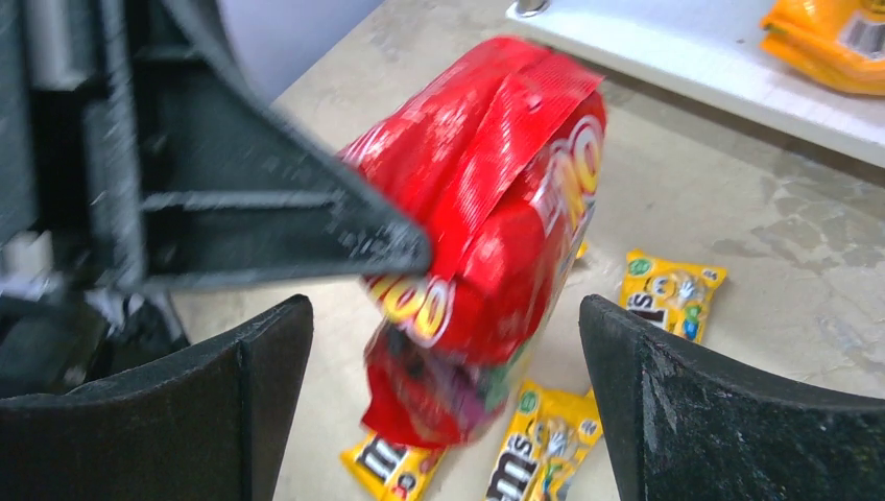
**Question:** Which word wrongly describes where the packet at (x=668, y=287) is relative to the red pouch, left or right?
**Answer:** left

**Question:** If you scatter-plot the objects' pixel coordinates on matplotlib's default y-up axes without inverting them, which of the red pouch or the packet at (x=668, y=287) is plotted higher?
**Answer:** the packet

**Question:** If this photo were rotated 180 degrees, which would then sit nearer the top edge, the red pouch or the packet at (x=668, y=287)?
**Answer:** the packet

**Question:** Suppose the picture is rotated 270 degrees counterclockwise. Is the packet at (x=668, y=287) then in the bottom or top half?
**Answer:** bottom

